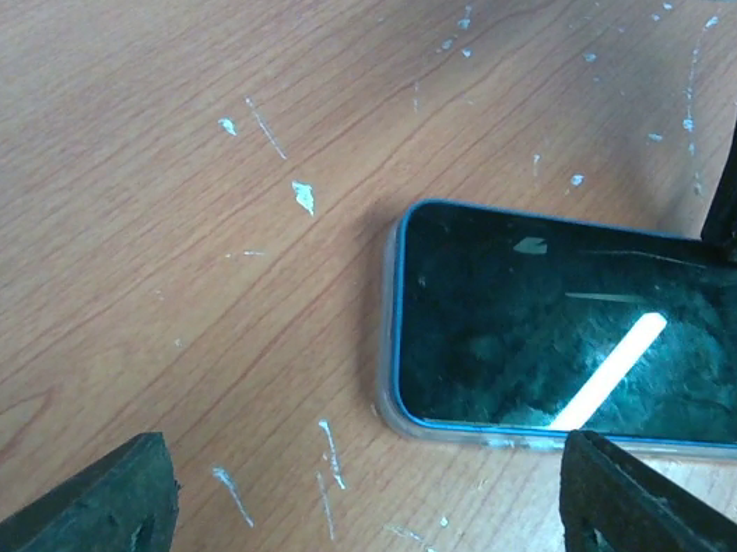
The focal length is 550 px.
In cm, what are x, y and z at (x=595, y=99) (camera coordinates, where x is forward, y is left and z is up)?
(23.6, -9.8, 7.6)

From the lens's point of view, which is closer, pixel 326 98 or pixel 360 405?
pixel 360 405

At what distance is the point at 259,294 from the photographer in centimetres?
17.5

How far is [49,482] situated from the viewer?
14.5cm

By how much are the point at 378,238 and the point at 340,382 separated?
0.05m

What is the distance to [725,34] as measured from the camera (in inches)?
10.64

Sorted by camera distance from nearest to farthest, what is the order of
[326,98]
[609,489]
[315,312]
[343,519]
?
[609,489] < [343,519] < [315,312] < [326,98]

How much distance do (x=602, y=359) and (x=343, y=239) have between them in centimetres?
9.3

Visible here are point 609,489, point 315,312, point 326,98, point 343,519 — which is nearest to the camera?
point 609,489

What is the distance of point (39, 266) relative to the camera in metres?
0.16

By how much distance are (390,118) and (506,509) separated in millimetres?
142

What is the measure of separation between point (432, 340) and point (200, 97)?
0.12 metres

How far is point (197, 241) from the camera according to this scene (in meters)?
0.18

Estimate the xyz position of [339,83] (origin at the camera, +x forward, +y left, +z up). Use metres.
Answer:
(0.211, 0.011, 0.075)

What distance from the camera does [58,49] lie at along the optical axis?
7.55 inches

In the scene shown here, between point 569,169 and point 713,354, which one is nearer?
point 713,354

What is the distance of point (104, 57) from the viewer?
194mm

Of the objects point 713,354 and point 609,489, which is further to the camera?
point 713,354

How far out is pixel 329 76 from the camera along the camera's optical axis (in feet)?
0.69

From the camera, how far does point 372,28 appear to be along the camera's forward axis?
8.85 inches

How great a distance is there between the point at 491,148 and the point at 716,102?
0.399 ft

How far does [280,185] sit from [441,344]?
7.8cm

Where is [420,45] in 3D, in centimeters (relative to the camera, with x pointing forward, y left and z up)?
(22.7, -2.2, 9.6)
